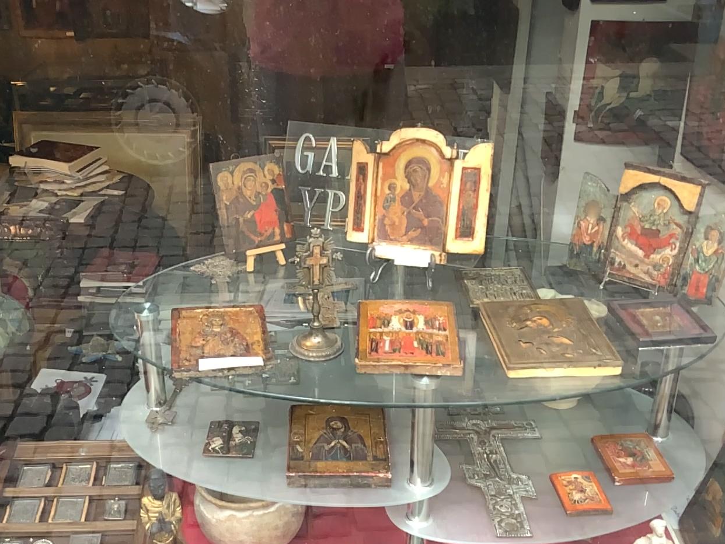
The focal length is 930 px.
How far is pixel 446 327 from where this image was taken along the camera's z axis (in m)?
1.28

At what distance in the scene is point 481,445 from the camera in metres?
1.49

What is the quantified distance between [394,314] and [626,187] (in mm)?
381

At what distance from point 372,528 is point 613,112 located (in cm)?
83

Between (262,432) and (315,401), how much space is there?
21cm

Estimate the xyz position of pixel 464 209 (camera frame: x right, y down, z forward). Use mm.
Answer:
(113, -70, 1063)

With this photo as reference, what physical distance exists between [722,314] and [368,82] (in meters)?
0.82

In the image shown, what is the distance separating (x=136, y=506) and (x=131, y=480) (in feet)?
0.21

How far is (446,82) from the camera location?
96 centimetres

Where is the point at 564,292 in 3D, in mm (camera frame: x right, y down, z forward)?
(254, 26, 1201)

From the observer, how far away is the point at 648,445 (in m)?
1.45

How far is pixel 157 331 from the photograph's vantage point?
4.44 ft

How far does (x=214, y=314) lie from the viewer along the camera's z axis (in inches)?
51.4

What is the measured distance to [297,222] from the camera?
3.40 ft

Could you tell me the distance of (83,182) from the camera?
0.97 metres

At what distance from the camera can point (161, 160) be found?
97 cm

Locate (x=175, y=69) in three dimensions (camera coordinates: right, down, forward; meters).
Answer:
(-0.19, -0.20, 0.92)

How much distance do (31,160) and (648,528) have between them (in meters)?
0.99
